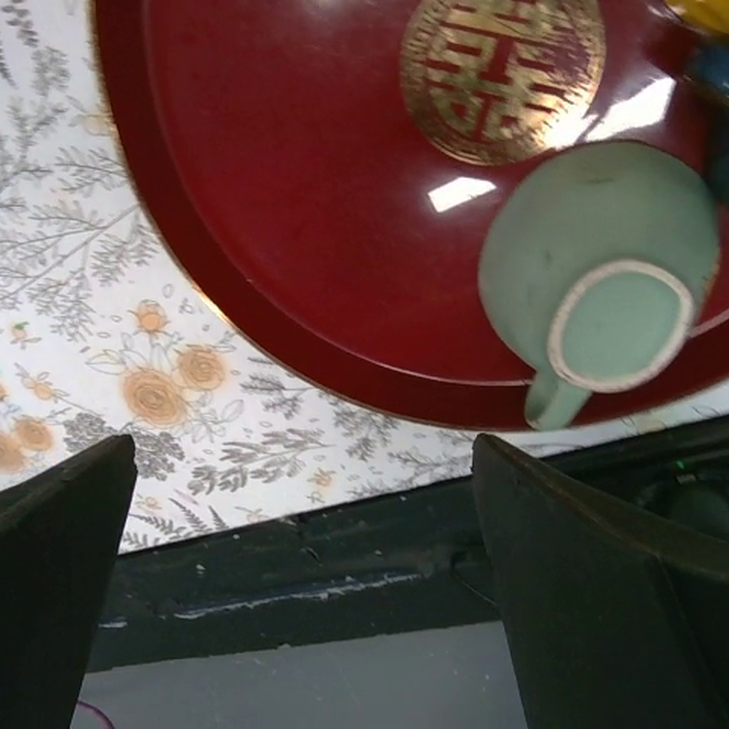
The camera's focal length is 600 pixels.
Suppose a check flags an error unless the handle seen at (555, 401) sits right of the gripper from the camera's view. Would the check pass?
yes
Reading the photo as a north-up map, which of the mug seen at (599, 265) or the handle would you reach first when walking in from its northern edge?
the mug
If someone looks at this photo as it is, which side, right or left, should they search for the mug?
right
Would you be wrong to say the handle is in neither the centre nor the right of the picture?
yes
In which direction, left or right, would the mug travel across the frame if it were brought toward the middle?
left
